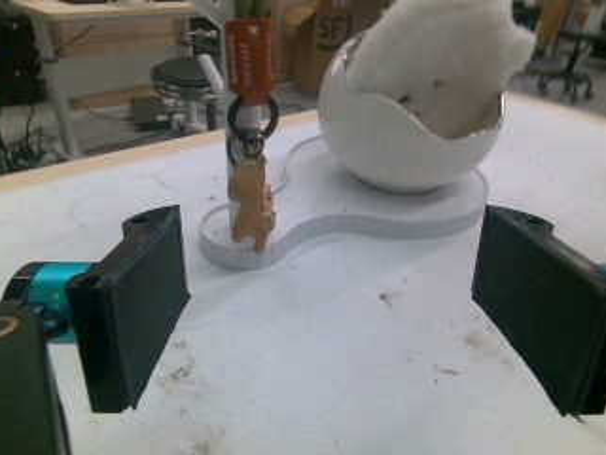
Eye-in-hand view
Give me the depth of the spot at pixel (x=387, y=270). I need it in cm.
25.9 centimeters.
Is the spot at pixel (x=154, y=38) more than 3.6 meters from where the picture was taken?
No.
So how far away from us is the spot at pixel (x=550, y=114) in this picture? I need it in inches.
23.4 inches.
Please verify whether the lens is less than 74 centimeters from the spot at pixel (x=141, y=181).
Yes.
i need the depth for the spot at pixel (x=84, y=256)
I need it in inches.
9.7 inches.
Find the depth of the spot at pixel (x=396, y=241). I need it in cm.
28.6 centimeters.
